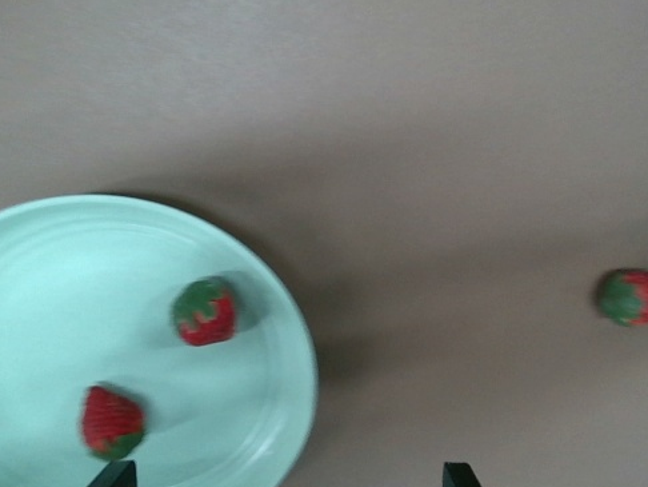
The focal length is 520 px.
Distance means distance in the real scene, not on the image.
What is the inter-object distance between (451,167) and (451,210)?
0.023 metres

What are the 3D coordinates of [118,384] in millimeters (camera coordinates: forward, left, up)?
(269, 109, -75)

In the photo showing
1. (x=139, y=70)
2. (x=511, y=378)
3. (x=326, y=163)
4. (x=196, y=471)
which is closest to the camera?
(x=139, y=70)

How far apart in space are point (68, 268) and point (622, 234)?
302mm

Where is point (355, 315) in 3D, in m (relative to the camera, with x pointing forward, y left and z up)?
(0.286, -0.017, -0.040)

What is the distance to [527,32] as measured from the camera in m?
0.263

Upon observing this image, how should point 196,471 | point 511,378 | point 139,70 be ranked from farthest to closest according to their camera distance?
point 511,378 → point 196,471 → point 139,70

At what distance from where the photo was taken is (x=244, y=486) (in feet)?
0.919

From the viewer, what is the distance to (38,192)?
24.5 centimetres

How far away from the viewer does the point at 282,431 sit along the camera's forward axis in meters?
0.275

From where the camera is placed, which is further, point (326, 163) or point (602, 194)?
point (602, 194)

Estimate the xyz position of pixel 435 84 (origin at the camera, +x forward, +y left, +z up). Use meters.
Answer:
(0.262, -0.055, 0.079)

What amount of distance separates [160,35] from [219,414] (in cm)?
19.3

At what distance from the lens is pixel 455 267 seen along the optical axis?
0.945 feet

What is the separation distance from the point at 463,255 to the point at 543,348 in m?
0.084

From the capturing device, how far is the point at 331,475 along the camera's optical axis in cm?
30.9

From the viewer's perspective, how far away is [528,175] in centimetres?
28.2

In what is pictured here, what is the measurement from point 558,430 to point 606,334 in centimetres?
7.0

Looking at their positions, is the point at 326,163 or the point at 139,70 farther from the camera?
the point at 326,163

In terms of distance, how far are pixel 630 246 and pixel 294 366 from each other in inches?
8.21

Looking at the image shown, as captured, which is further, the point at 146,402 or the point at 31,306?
the point at 146,402

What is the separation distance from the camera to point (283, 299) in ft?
0.814

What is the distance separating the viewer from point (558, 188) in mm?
286
